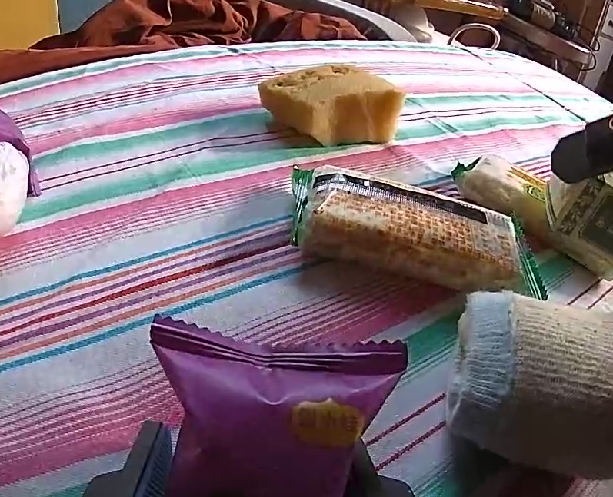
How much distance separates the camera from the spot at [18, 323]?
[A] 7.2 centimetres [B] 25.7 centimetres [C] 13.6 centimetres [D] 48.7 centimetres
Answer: C
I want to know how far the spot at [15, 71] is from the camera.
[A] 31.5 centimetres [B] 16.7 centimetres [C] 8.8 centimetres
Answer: A
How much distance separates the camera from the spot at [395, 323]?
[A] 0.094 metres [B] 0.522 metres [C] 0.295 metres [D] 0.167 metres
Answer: D
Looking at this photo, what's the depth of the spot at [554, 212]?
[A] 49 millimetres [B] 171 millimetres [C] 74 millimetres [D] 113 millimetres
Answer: B
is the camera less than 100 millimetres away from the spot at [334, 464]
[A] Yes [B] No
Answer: A
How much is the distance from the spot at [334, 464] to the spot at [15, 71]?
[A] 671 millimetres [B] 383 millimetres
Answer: B
